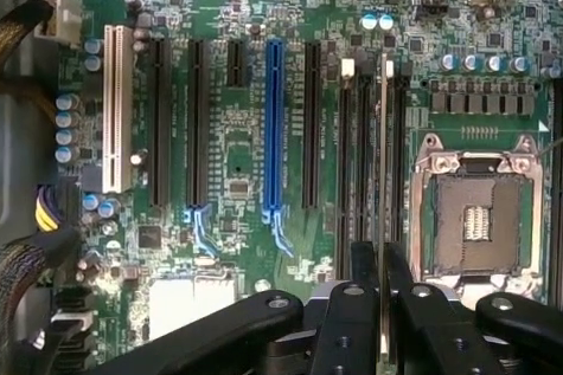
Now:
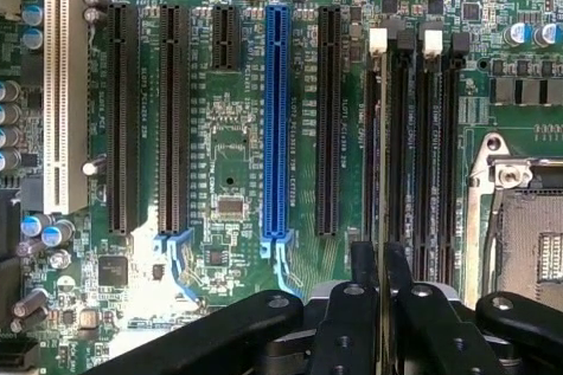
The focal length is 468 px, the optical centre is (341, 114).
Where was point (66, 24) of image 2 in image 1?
[121, 53]
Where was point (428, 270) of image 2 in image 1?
[384, 233]
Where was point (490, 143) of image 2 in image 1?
[428, 141]
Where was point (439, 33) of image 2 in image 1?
[392, 62]
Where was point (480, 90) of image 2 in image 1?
[422, 102]
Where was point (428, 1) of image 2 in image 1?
[384, 38]
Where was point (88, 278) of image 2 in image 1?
[130, 242]
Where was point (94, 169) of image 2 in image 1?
[139, 160]
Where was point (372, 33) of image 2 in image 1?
[344, 62]
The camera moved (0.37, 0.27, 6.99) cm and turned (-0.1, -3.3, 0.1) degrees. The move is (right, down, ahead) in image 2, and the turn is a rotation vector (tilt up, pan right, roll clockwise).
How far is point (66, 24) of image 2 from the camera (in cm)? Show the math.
Match in image 1: (121, 53)
Lens distortion: small
Without the rotation = (121, 53) rotated by (0.1, 3.3, -0.1) degrees = (153, 54)
Disparity in x = 153 - 66 = 87 px
Pixels from centre = 153 - 341 = -188 px
Depth = (focal length * move right - pixels from centre * move ahead) / disparity = (468 * 0.37 - (-188) * 6.99) / 87 = (173.16 - (-1314.12)) / 87 = 1487.28 / 87 = 17.1 cm
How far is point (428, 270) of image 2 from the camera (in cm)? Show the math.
Match in image 1: (384, 233)
Lens distortion: small
Without the rotation = (384, 233) rotated by (0.1, 3.3, -0.1) degrees = (412, 233)
Disparity in y = 233 - 270 = -37 px
Pixels from centre = 233 - 114 = 119 px
Depth = (focal length * move down - pixels from centre * move ahead) / disparity = (468 * 0.27 - 119 * 6.99) / (-37) = (126.36 - 831.81) / (-37) = -705.45 / (-37) = 19.1 cm
